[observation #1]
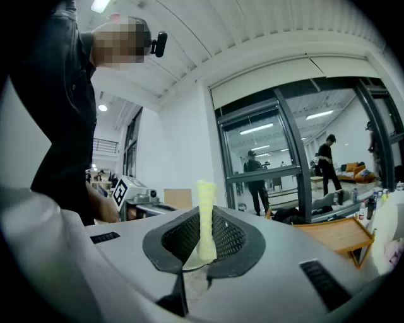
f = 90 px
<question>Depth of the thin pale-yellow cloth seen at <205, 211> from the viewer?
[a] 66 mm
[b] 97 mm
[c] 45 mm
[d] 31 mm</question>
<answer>b</answer>
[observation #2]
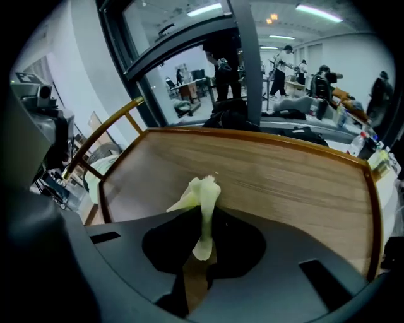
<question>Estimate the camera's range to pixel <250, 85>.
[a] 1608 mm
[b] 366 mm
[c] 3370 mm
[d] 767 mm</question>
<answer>b</answer>
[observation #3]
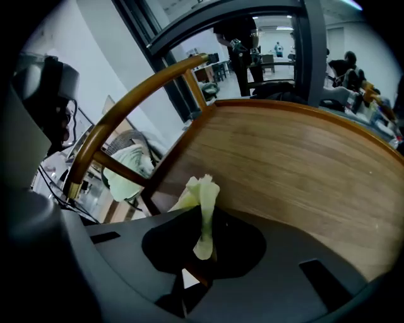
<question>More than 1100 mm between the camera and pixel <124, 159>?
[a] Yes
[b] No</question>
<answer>b</answer>
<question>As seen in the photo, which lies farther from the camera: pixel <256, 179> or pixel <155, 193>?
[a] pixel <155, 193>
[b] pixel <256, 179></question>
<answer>a</answer>
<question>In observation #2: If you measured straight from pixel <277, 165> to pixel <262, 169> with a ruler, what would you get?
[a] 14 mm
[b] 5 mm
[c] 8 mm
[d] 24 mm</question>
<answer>d</answer>
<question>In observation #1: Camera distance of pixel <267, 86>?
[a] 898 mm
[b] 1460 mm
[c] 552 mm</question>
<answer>a</answer>
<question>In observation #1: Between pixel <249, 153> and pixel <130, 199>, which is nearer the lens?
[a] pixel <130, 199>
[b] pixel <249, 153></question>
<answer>a</answer>
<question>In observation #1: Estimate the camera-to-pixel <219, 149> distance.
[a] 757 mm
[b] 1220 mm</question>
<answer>b</answer>
